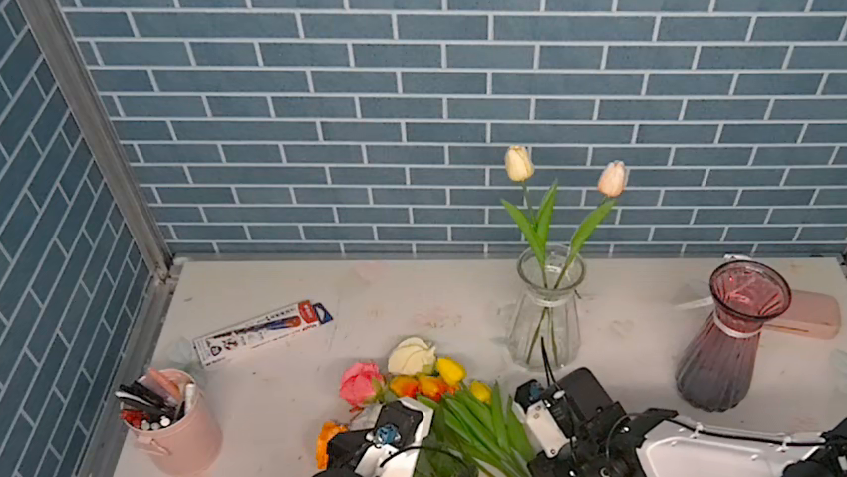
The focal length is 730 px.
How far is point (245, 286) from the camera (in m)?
1.21
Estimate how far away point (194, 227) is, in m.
1.22
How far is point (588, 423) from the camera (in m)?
0.77
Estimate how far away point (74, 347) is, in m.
1.01
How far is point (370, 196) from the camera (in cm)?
117.6
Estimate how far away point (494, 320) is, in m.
1.16
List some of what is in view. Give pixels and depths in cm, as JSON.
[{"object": "pale pink tulip", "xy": [612, 182], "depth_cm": 93.5}, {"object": "pink pen holder cup", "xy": [170, 418], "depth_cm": 89.6}]
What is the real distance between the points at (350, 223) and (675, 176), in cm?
52.6
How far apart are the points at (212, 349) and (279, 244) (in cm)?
24.8
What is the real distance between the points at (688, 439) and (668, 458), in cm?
2.5
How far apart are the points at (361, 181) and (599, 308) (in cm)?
42.5
